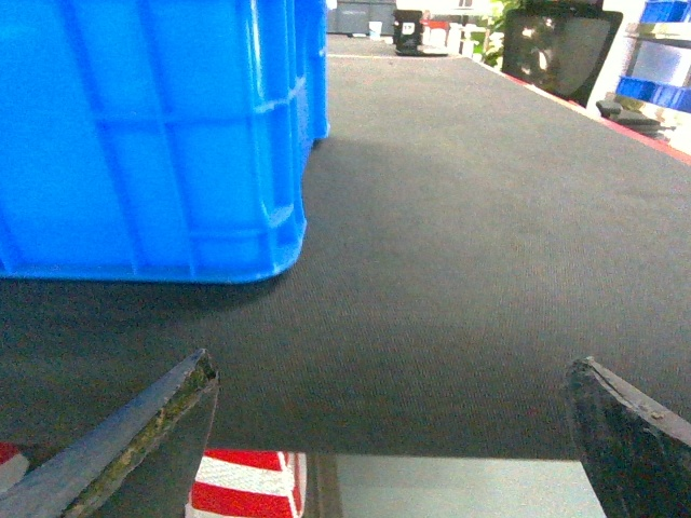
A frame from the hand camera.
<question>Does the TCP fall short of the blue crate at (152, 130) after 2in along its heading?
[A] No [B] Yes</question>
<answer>B</answer>
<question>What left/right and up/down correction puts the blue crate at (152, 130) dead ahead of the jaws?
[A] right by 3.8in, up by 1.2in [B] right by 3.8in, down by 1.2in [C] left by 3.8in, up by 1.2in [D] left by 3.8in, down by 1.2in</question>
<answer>C</answer>
